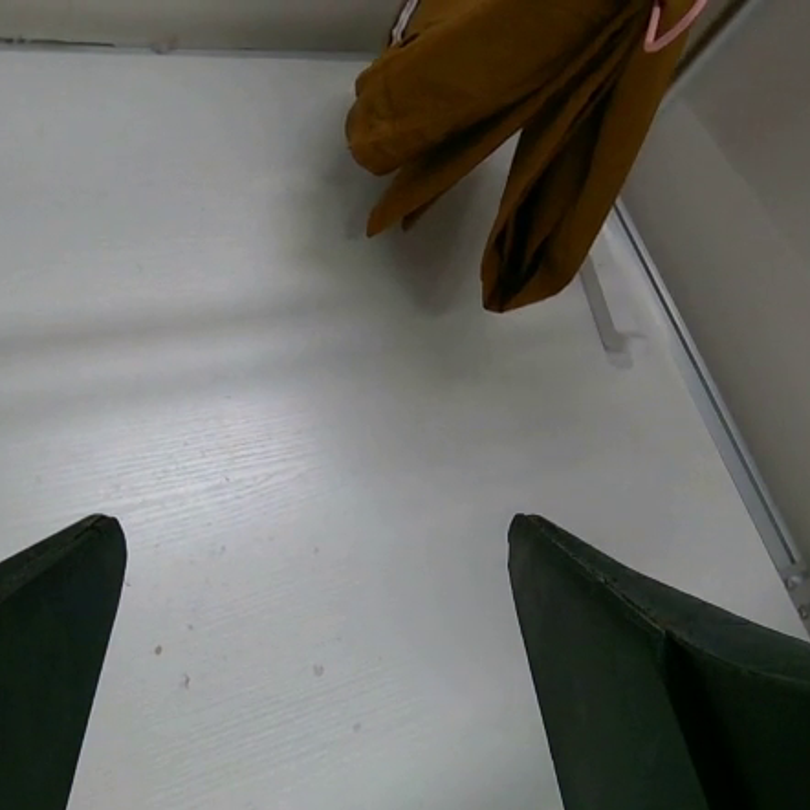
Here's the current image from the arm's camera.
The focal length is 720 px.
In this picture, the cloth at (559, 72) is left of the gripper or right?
Right
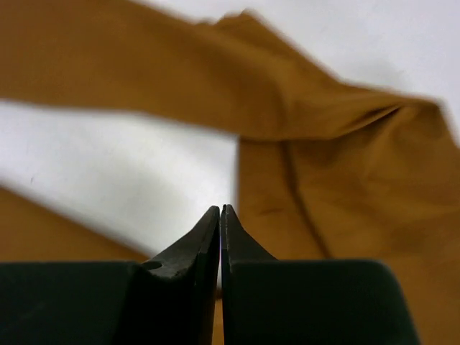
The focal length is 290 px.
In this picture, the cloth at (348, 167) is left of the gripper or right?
Right
